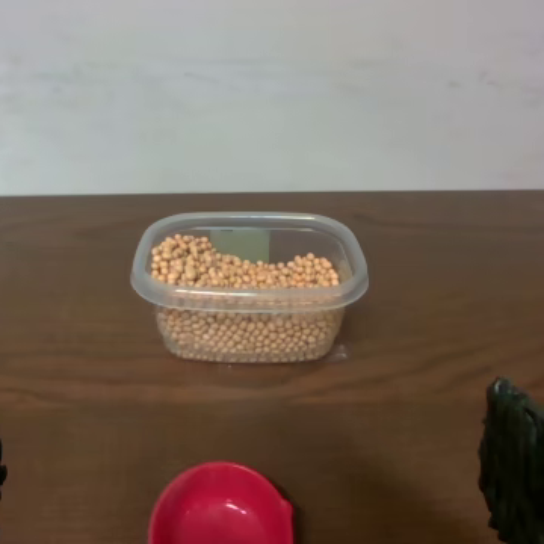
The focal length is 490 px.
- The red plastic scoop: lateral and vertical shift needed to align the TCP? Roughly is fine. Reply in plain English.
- Needs 0 cm to the left and 13 cm down to point at the red plastic scoop.
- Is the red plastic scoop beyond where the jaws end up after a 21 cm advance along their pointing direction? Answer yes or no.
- No.
